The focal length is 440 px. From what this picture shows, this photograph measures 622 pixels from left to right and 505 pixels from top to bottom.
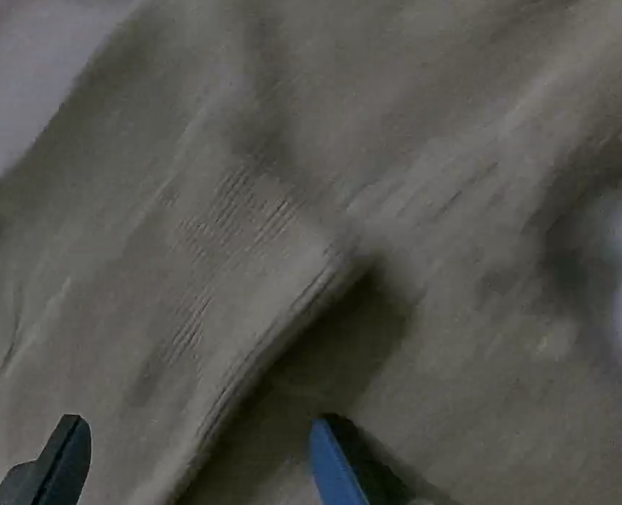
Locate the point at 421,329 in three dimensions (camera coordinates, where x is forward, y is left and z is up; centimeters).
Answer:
(11.2, -2.9, -1.9)

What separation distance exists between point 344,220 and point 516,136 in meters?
0.053

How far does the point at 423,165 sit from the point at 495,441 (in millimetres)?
72

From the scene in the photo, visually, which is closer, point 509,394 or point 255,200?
point 509,394

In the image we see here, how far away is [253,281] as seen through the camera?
0.401 ft

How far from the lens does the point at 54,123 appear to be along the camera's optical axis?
175 mm

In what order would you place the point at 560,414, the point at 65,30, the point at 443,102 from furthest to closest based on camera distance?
the point at 65,30 > the point at 443,102 > the point at 560,414

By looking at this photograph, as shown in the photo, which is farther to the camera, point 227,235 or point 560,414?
point 227,235

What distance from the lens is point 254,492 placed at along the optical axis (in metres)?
0.117

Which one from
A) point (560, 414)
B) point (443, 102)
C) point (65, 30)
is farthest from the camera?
point (65, 30)

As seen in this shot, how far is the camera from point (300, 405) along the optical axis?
120 millimetres

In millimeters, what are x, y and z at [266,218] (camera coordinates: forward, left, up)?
(126, 13, 10)

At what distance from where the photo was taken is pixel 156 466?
12.5 cm

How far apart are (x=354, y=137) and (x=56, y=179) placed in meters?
0.133

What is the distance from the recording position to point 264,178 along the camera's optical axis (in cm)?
12.8

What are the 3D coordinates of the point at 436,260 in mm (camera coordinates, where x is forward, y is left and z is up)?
(111, -33, -1)

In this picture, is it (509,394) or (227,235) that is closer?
(509,394)

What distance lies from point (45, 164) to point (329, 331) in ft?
0.497

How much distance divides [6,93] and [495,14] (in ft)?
0.849

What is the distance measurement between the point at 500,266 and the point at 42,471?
118 mm

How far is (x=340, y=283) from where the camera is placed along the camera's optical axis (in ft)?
0.375

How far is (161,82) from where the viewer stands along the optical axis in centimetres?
15.0

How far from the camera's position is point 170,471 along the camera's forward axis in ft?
0.401
